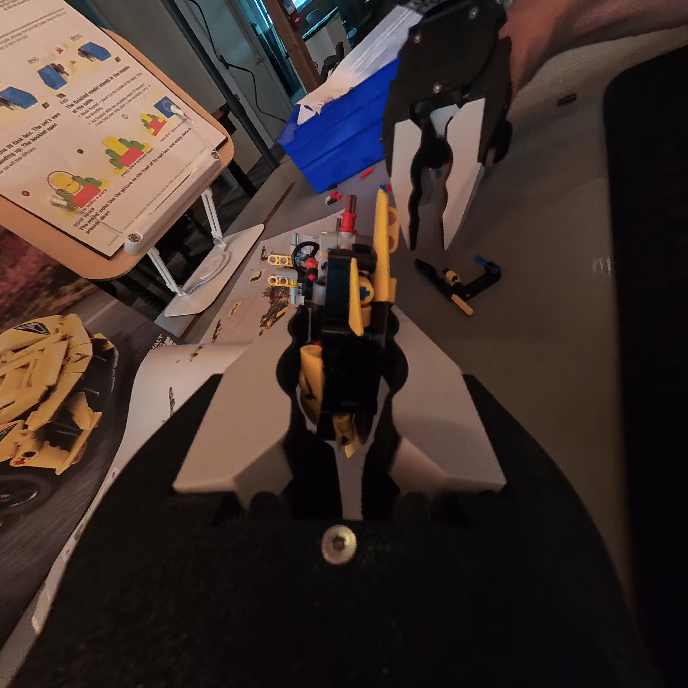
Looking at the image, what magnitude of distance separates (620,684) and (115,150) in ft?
1.914

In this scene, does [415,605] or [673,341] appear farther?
[673,341]

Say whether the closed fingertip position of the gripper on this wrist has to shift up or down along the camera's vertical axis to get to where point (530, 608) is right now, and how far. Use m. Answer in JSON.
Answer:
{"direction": "down", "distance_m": 0.054}

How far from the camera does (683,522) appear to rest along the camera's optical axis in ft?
0.335

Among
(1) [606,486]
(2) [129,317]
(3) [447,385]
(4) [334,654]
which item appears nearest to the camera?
(4) [334,654]

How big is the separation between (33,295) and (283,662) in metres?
0.416

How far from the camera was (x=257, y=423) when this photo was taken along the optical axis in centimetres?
7.7

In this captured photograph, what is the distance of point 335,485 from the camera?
193mm

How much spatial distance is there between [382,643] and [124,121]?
597mm

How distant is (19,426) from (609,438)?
0.466 metres

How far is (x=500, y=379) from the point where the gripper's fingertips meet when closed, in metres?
0.106

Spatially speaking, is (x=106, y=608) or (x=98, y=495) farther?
(x=98, y=495)

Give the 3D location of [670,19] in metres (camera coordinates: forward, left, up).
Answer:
(0.222, -0.251, 0.250)

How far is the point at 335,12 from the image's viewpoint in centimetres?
391.7

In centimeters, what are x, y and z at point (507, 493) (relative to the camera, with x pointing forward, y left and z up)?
(6.2, -3.5, -3.2)

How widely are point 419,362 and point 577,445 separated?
108 mm

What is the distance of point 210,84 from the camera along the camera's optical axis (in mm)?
3878

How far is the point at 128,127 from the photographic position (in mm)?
407

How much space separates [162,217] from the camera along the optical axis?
1.289 feet

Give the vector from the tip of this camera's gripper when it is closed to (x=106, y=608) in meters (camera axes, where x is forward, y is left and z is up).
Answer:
(-0.108, 0.037, -0.055)

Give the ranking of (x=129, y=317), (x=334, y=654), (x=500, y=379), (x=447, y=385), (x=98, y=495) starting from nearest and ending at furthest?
(x=334, y=654), (x=447, y=385), (x=500, y=379), (x=98, y=495), (x=129, y=317)

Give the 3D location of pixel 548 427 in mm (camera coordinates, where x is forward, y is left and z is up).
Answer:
(152, -108, -44)

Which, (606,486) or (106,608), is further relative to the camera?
(606,486)

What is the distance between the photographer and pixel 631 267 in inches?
6.43

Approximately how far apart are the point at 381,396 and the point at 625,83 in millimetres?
341

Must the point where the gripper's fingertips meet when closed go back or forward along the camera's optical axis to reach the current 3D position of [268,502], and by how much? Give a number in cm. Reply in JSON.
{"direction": "back", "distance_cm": 9.4}

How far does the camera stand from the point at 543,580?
4.9cm
